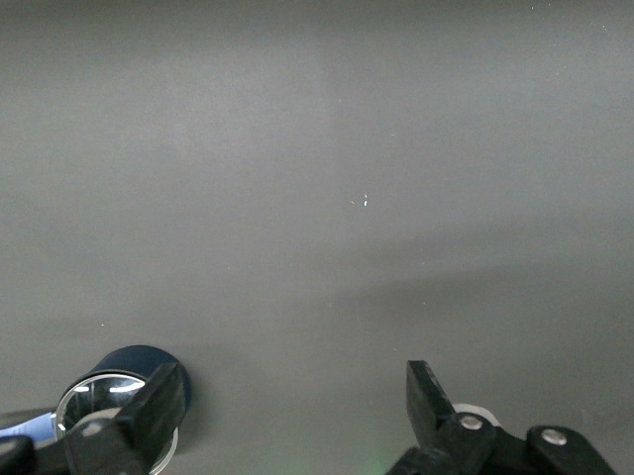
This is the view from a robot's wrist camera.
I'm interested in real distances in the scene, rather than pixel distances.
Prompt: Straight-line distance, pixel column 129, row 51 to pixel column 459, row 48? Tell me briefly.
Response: 44.6 centimeters or so.

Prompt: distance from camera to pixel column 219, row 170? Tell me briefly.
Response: About 54.7 centimeters from the camera.

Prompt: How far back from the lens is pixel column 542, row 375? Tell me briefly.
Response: About 62.9 centimeters from the camera.

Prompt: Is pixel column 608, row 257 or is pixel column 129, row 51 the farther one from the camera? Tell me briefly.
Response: Pixel column 608, row 257, I'd say.

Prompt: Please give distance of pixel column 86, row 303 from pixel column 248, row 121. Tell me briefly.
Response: Approximately 37.0 centimeters.

